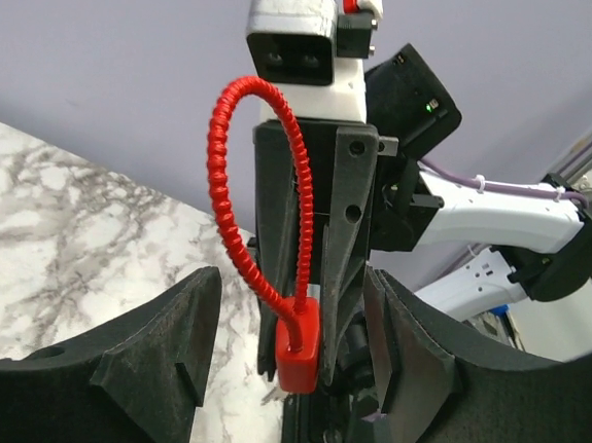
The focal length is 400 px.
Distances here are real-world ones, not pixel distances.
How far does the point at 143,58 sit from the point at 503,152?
2.027 feet

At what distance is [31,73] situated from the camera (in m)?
0.65

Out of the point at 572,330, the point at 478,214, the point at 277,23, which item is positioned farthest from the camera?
the point at 572,330

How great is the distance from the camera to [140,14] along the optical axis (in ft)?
1.96

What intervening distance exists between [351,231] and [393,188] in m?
0.14

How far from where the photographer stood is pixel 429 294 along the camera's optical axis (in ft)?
1.72

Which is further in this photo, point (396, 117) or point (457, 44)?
point (457, 44)

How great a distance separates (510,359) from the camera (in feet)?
0.21

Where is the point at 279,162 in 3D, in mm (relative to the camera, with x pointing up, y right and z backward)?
(30, -8, -207)

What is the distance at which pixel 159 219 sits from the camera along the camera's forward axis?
0.70 metres

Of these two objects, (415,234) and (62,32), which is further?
(62,32)

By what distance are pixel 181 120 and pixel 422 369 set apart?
687 millimetres

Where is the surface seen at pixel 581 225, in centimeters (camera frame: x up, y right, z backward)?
(-0.4, 28.8, -39.3)

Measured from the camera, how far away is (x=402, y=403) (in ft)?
0.30

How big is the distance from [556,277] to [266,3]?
420mm

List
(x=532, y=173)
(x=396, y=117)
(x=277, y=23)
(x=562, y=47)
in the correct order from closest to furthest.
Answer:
(x=277, y=23), (x=396, y=117), (x=562, y=47), (x=532, y=173)

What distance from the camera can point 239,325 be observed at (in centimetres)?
63.2

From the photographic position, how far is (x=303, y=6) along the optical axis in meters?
0.19

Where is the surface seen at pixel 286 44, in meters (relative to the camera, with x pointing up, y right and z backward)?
(0.083, -0.004, -0.191)

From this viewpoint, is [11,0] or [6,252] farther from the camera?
[11,0]

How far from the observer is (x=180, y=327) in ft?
0.33

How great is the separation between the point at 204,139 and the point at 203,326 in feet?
2.07

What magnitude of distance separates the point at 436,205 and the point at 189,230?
1.603 ft
